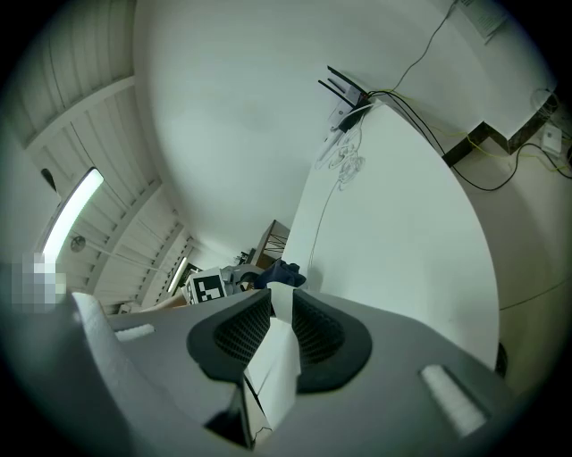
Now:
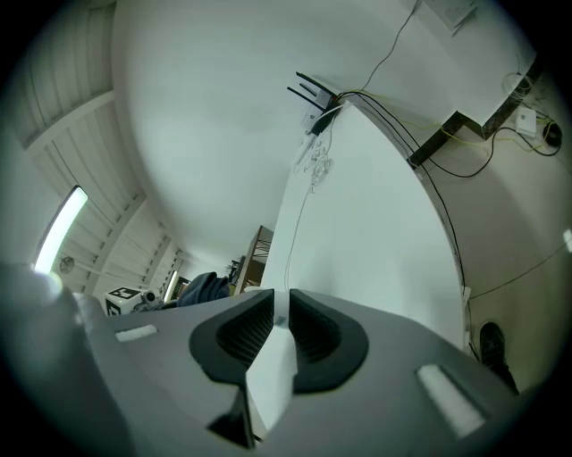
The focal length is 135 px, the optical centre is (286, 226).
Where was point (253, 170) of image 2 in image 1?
[272, 163]
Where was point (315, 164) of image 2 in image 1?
[342, 161]
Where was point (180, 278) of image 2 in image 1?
[189, 265]
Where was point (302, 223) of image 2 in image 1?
[326, 220]
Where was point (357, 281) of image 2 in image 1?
[394, 285]
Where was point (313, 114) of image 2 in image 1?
[342, 110]
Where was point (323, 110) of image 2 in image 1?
[354, 106]
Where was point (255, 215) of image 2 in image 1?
[268, 209]
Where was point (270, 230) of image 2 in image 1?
[284, 226]
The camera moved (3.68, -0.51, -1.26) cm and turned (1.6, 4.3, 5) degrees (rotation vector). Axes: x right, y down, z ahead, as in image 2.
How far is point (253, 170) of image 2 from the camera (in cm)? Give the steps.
Match in image 1: (272, 163)
Lens distortion: small
With the camera's turn undone = (272, 163) rotated by (-1.6, -4.3, -5) degrees = (257, 169)
Disparity in x = 257 - 253 = 4 px, too small to triangulate
Estimated depth: about 104.6 cm
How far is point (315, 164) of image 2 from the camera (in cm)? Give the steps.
Match in image 1: (342, 161)
Lens distortion: too large to triangulate
Estimated depth: about 46.5 cm
